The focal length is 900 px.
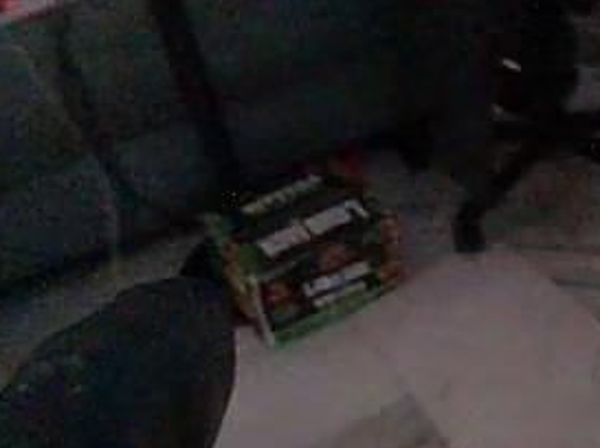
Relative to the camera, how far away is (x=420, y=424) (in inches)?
44.26

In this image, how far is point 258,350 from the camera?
133.2 centimetres

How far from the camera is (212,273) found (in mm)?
1485

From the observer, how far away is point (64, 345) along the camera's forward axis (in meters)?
0.08

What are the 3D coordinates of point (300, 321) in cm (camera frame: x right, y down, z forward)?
(0.2, 14.5, 132.2)

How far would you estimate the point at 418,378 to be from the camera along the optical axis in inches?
47.05

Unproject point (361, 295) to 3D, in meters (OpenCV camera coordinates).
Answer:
(0.093, 0.109, 1.345)

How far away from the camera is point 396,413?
3.785 ft

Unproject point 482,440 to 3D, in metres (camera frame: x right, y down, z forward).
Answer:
(0.224, 0.269, 1.076)

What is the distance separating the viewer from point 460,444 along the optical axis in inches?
42.58

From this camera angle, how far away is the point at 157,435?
80 mm

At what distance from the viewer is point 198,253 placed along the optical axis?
5.146 feet
